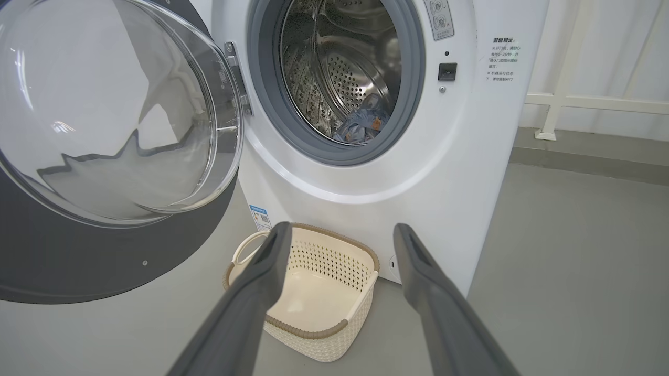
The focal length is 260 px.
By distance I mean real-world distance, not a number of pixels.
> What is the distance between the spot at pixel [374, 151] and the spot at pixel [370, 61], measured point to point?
About 350 millimetres
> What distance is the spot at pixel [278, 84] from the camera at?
About 509 millimetres
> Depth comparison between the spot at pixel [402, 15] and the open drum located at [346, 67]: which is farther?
The open drum located at [346, 67]
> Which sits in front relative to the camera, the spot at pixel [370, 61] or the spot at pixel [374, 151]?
The spot at pixel [374, 151]
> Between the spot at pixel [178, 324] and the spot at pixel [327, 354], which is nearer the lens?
The spot at pixel [327, 354]
